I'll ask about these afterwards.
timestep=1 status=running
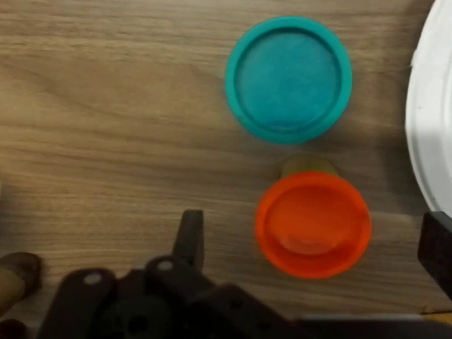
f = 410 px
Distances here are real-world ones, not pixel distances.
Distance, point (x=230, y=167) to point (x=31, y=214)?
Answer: 135mm
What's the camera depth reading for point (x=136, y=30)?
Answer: 218mm
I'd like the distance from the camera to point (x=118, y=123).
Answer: 236mm
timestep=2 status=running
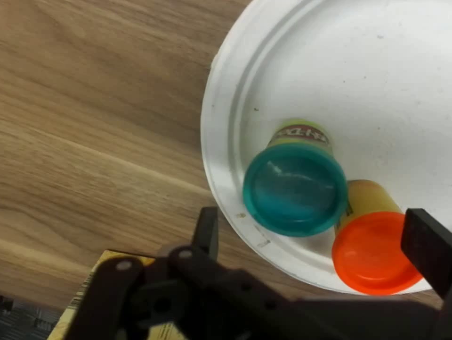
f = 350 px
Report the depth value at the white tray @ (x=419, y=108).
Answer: 192mm
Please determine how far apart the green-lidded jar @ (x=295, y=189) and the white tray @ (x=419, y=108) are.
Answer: 94mm
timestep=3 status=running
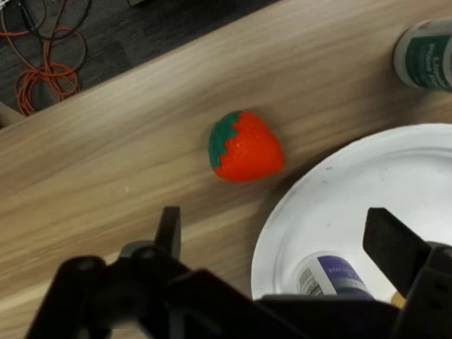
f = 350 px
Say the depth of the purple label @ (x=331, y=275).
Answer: 241mm
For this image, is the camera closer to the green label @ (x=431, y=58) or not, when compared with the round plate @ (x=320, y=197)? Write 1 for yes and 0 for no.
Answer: 1
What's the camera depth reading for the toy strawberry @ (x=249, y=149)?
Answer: 205mm
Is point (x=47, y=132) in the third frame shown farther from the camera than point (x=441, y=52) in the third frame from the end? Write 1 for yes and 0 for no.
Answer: 1
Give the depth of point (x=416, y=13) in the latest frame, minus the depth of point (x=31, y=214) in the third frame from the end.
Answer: -41mm
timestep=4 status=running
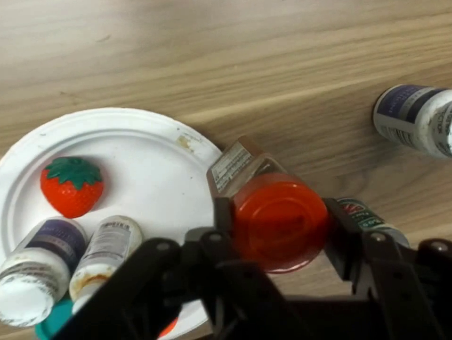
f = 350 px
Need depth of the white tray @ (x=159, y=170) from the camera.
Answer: 284mm
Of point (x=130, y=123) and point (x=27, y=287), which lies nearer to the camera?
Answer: Point (x=27, y=287)
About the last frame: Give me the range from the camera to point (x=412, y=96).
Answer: 253mm
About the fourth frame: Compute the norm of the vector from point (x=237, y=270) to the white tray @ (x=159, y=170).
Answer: 197mm
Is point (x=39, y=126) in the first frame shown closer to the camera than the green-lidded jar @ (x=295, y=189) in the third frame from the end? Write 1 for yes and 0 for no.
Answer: 0
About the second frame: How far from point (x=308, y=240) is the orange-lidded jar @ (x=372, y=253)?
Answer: 62mm
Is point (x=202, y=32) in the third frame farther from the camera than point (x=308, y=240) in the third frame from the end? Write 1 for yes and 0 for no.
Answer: 1
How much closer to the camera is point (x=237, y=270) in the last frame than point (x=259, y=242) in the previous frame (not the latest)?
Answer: 146mm
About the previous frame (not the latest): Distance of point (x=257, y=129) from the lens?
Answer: 207mm
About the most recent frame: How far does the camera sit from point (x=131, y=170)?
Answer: 281mm
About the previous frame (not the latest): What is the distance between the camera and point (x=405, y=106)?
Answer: 242mm
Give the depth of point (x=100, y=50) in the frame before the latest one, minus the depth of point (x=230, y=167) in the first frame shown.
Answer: 993mm
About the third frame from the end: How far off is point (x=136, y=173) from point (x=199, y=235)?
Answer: 121mm
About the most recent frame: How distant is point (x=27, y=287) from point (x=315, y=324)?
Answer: 195mm
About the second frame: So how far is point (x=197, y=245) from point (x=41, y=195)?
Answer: 181mm
